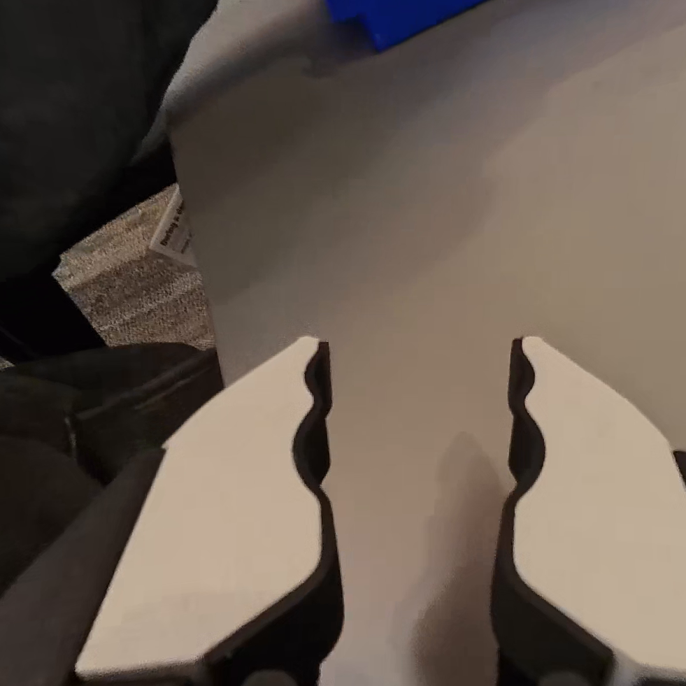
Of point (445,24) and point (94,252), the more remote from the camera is point (94,252).
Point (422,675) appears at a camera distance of 6.0 in.
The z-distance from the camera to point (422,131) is 11.4 in.
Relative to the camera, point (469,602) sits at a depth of 6.2 in.
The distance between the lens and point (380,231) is 10.3 in.
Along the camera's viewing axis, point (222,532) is 3.1 in out.
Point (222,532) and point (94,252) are 69.1 in apart.
